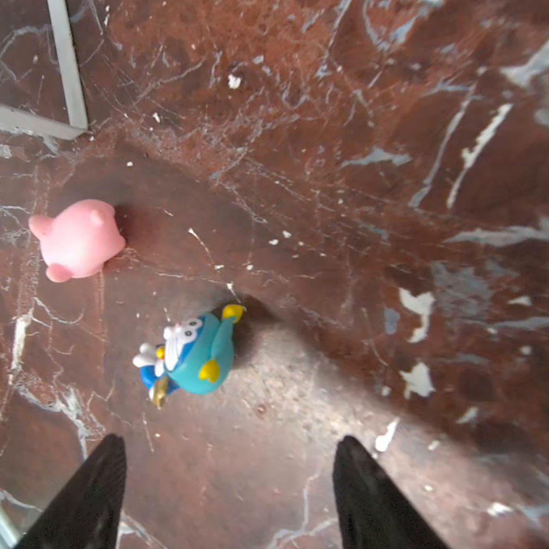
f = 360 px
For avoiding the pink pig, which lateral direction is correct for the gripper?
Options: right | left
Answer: right
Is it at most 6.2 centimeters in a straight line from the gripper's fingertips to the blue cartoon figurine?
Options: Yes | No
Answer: Yes
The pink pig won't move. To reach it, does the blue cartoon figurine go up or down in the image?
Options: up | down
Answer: up
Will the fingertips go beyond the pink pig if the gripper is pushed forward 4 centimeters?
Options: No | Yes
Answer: No
